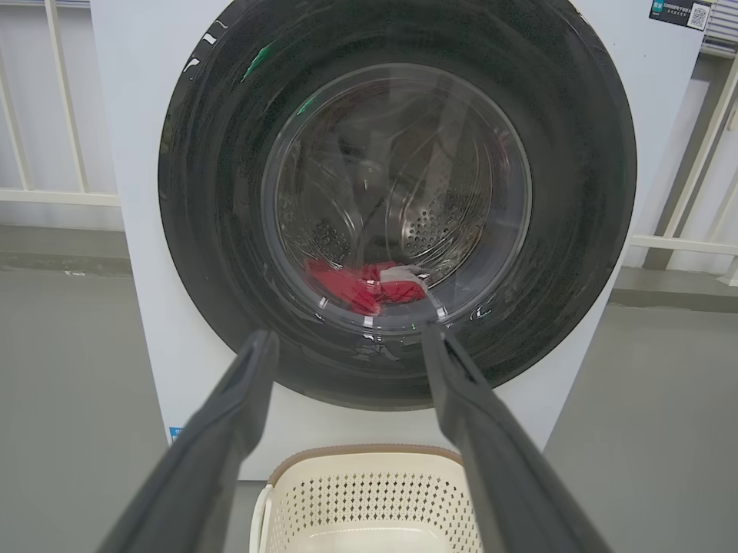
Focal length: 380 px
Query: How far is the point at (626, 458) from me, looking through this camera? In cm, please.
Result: Approximately 68.7 cm.
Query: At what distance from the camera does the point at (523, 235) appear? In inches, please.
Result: Depth: 16.3 in.
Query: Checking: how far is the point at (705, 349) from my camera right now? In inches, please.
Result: I'd estimate 41.3 in.
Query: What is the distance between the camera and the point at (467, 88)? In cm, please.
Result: Its depth is about 34.2 cm.
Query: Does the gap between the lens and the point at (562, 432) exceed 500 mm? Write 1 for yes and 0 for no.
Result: 1
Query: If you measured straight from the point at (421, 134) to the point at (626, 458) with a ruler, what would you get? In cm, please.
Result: About 69.5 cm, straight-line.
